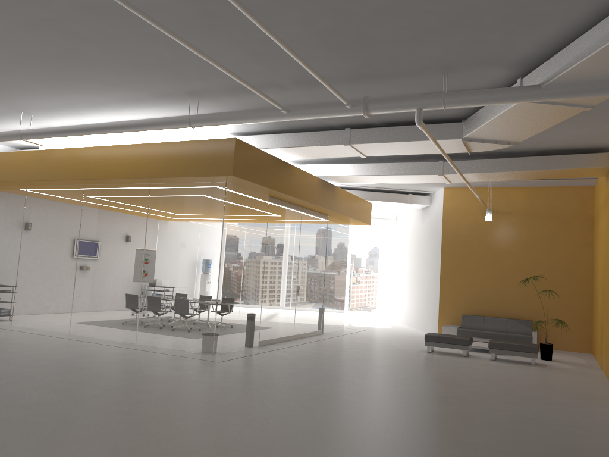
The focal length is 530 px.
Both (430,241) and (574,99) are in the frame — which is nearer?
(574,99)

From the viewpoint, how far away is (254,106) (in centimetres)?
928

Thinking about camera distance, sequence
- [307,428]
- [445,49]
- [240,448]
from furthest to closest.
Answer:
[445,49] > [307,428] > [240,448]

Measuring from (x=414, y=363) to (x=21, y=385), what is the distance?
22.6 feet

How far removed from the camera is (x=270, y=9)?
5.83m

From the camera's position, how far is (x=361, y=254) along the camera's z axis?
78.2 feet

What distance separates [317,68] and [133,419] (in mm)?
5043

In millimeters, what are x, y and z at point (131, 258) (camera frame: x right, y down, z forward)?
(-3577, 622, 10920)

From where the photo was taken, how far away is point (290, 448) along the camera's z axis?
491 cm

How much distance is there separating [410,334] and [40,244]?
10553 mm

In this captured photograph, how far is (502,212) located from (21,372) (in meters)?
12.7

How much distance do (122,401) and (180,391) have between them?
846mm

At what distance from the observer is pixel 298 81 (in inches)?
313

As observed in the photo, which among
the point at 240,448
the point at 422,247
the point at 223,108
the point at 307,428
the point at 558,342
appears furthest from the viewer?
the point at 422,247

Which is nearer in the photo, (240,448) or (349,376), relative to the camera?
(240,448)

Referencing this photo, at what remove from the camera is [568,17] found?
18.3ft

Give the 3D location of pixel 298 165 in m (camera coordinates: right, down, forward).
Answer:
(-0.16, -1.60, 13.29)

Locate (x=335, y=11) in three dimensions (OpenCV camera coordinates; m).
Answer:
(0.34, -2.38, 5.77)

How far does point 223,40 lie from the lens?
21.9 feet

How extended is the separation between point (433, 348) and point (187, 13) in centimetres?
953

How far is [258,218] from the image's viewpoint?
443 inches

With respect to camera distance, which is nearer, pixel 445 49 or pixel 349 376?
pixel 445 49

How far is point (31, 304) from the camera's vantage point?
1203 cm
